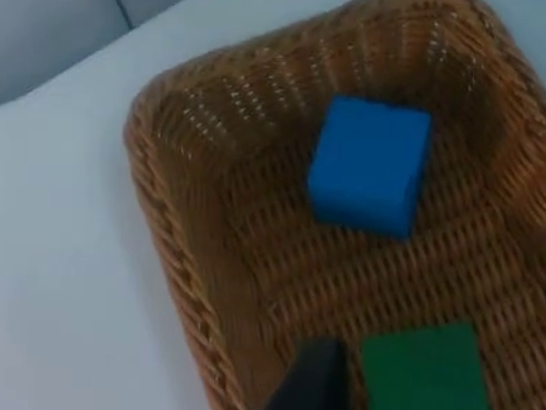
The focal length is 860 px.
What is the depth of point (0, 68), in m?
0.515
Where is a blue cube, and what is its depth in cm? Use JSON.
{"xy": [369, 162], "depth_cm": 40.6}
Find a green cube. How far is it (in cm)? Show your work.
Location: (428, 390)
Edges: (367, 404), (485, 387)
Span in the image = √((485 - 367)² + (404 - 387)²) = 119 px
Physical span ≈ 4.9 cm
Distance from the camera = focal length × physical span / span in the image = 860 × 4.9 / 119 = 35.4 cm
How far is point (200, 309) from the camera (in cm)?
37.9
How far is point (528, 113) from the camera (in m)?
0.417
